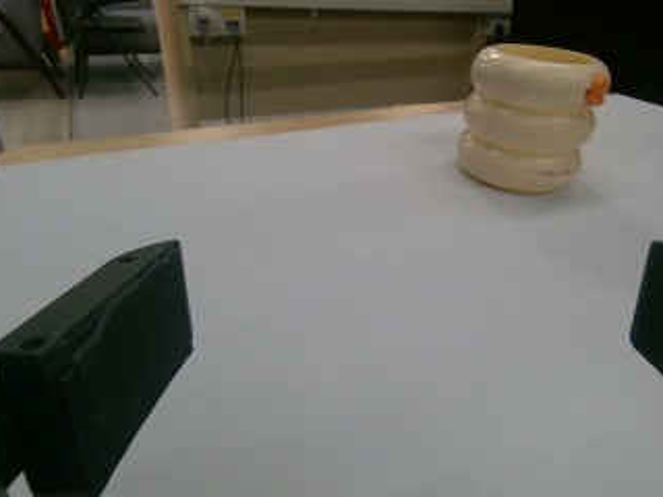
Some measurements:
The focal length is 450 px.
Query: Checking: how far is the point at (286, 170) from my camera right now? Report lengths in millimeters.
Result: 380 millimeters
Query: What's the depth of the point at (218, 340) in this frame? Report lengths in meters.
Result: 0.214 meters
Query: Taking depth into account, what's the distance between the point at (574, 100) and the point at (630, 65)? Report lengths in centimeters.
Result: 88.0 centimeters
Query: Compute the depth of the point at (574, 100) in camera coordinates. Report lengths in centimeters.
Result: 30.8 centimeters
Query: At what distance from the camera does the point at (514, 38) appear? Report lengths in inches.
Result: 55.1 inches
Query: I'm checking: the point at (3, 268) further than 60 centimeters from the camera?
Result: No
